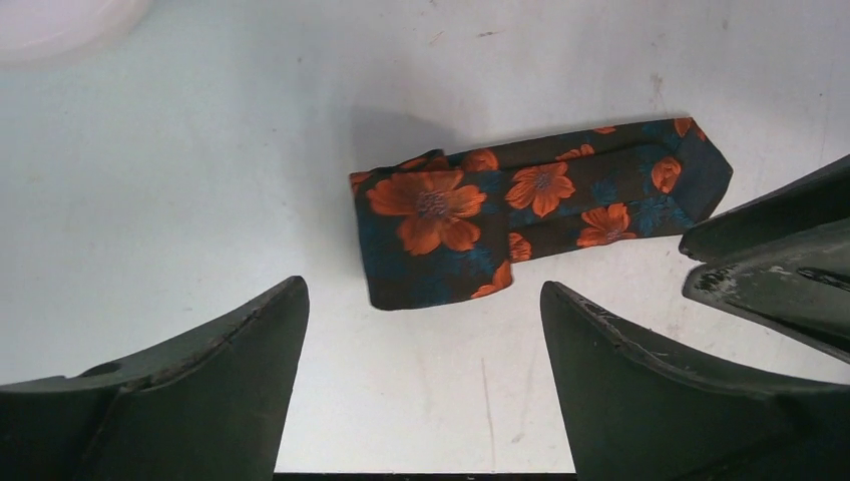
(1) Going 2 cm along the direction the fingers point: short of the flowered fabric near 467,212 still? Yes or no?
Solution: yes
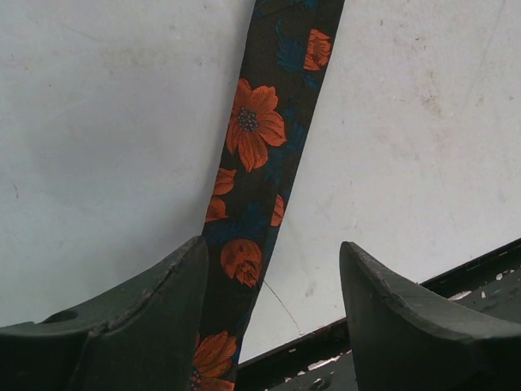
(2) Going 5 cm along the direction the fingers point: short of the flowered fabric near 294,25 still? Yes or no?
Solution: yes
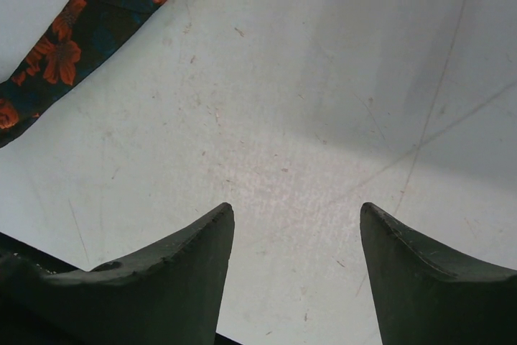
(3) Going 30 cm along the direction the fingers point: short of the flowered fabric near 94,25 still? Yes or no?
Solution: no
